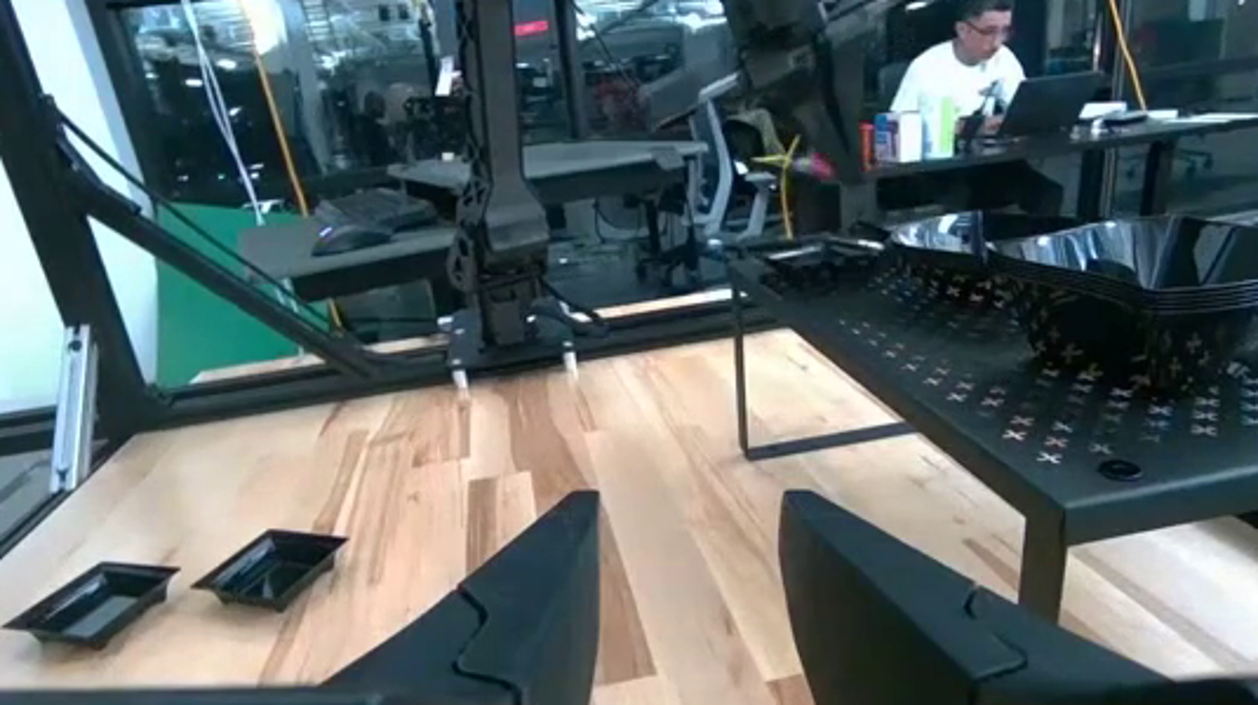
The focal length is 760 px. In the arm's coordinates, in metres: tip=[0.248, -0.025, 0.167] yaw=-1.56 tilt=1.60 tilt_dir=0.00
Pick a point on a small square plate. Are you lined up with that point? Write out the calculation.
Small square plate: at (276, 565)
Spot straight below the gripper: below the image
Error right in the image ≈ -0.247 m
Error up in the image ≈ 0.298 m
Image right, in the arm's axes = (cos(yaw), sin(yaw)) = (cos(-1.56), sin(-1.56)) = (0.011, -1.000)
Image up, in the arm's axes = (-sin(yaw), cos(yaw)) = (1.000, 0.011)
Move = error right · image right + error up · image up = -0.247 · (0.011, -1.000) + 0.298 · (1.000, 0.011) = (0.295, 0.250) m
New position = tip + move = (0.248, -0.025) + (0.295, 0.250) = (0.543, 0.225) m
Length of the move = √(0.295² + 0.250²) = 0.387 m
Lined up (within 0.02 m)? 0.387 ≥ 0.02, so no
